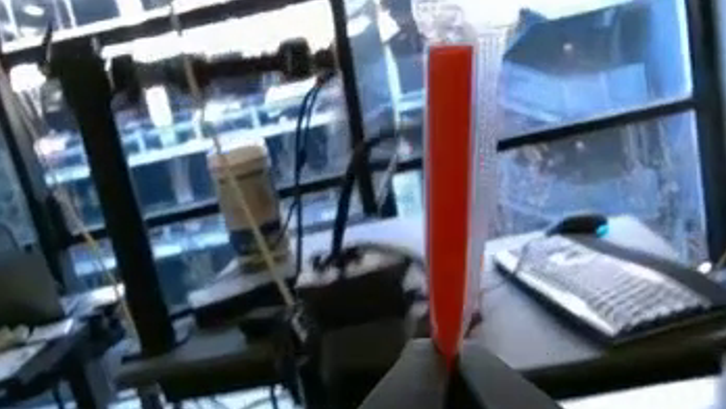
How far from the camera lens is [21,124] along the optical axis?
3044mm

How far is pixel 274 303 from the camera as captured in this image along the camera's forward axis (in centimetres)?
92.2

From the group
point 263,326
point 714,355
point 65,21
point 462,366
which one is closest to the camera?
point 462,366

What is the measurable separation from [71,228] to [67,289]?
27.8cm

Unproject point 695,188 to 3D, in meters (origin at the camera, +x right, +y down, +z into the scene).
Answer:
(1.529, -0.071, 3.050)

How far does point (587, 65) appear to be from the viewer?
9.957 ft

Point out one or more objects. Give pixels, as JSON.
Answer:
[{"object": "red handle", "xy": [447, 184]}]

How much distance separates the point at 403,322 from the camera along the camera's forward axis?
0.34m

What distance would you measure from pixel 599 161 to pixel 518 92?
488mm

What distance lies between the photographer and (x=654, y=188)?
10.056ft

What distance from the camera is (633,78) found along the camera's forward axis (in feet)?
9.96

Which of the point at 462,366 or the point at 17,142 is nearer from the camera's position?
the point at 462,366

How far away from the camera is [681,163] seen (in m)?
3.04

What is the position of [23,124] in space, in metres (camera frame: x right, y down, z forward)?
(-1.494, -0.350, 3.046)

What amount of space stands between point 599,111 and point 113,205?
8.653 ft

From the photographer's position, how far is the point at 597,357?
723mm

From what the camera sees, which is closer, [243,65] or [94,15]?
[243,65]

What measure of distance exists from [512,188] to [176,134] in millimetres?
1549
